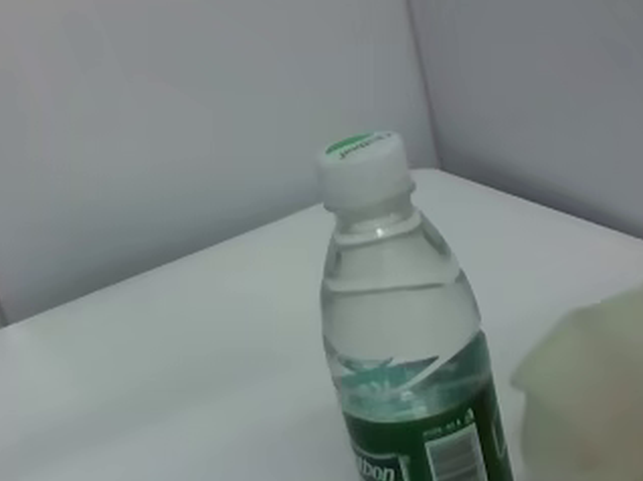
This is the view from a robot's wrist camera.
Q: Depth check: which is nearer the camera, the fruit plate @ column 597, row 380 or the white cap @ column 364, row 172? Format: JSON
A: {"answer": "white cap"}
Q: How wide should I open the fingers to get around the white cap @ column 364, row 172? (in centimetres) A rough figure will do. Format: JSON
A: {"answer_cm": 3}
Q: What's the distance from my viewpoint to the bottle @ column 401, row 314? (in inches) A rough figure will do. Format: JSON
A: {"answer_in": 17}
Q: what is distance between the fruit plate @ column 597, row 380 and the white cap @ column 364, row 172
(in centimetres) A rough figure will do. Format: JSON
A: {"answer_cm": 17}
